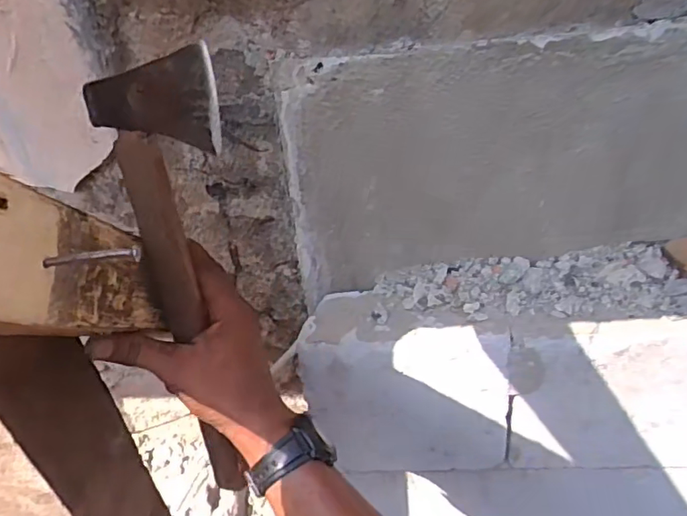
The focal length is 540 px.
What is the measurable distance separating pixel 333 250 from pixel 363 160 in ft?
0.36

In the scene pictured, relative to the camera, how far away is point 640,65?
17.63 inches

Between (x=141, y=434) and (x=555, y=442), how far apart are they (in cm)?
56.5

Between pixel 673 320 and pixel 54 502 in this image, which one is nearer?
pixel 54 502

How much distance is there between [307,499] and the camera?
13.70 inches

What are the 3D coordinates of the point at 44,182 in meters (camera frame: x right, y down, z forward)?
(-0.309, -0.078, 0.554)

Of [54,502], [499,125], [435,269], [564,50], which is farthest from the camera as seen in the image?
[435,269]

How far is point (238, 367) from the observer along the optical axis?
0.38 metres

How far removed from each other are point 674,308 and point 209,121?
0.44 meters

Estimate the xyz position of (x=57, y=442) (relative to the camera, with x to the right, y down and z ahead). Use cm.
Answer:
(-18.3, 11.8, 34.3)

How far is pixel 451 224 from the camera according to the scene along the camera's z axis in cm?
54.4

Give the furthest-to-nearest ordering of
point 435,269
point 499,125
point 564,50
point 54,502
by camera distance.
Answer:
1. point 435,269
2. point 499,125
3. point 564,50
4. point 54,502

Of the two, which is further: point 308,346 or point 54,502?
point 308,346

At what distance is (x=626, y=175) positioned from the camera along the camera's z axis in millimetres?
503

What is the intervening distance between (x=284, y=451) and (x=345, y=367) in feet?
0.56

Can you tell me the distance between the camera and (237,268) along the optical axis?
0.61 metres

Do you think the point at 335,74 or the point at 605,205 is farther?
the point at 605,205

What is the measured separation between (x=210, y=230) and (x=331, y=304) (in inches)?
6.16

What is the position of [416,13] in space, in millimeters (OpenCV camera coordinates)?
(61, -204, 447)

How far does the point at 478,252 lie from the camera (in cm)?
55.4

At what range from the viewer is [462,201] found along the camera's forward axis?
532 millimetres

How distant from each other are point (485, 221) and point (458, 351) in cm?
13.4

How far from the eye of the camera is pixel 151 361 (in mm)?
363
